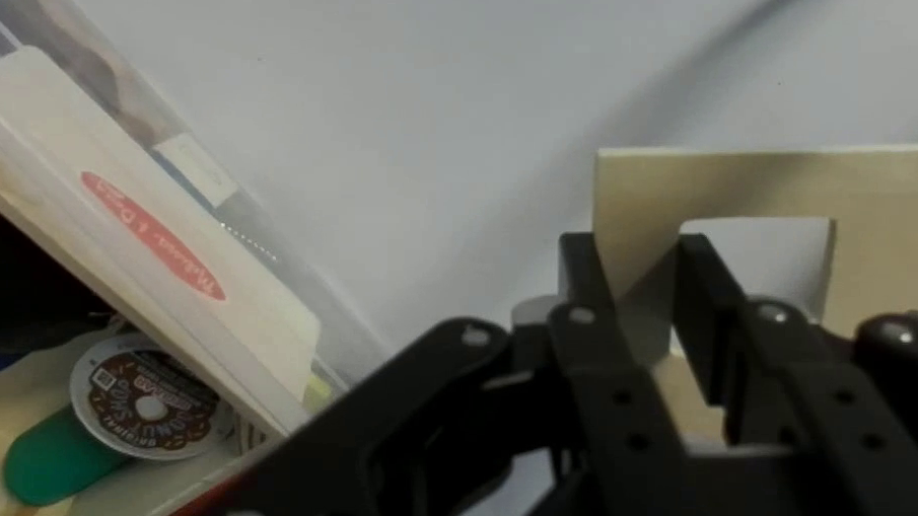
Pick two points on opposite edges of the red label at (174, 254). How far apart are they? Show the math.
Physical size ≈ 5.3 cm
Endpoints: (90, 172), (221, 300)
Size in the image = √((221 - 90)² + (300 - 172)²) = 183 px
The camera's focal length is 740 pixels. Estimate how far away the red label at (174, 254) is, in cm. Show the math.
Depth = focal length · physical size / size in the image = 740 · 5.3 / 183 = 21.4 cm
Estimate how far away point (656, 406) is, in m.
0.097
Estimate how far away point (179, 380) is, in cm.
22.7
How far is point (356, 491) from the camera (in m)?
0.089
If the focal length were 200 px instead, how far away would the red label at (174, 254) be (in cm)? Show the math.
Depth = focal length · physical size / size in the image = 200 · 5.3 / 183 = 5.8 cm
